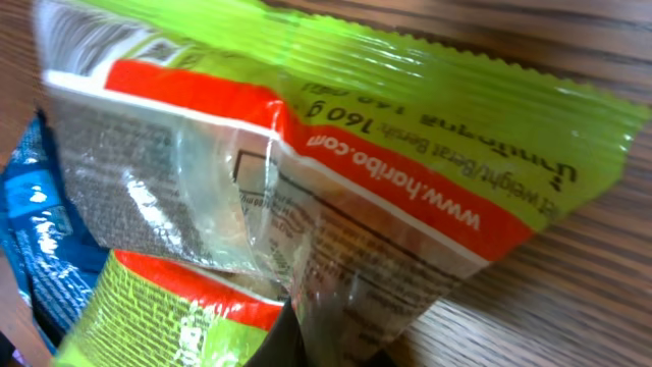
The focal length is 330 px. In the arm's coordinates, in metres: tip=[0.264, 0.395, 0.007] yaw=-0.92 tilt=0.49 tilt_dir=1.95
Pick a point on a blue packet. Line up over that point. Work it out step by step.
Blue packet: pixel (55, 254)
Spot straight below the gripper: (348, 271)
Error right in the picture ≈ -0.146 m
Error up in the picture ≈ -0.021 m (measured in the arm's xy plane; from this camera angle, the point appears above the landing spot)
Picture right, in the arm's axes = (cos(yaw), sin(yaw)) = (cos(-0.92), sin(-0.92)) = (0.606, -0.796)
Picture up, in the arm's axes = (-sin(yaw), cos(yaw)) = (0.796, 0.606)
Move = error right * picture right + error up * picture up = -0.146 * (0.606, -0.796) + (-0.021) * (0.796, 0.606) = (-0.105, 0.103) m
Goal = tip + move = (0.264, 0.395) + (-0.105, 0.103) = (0.159, 0.498) m
Length of the move = sqrt((-0.105)^2 + 0.103^2) = 0.147 m
Lined up before the move (within 0.02 m)? 0.147 >= 0.02, so no
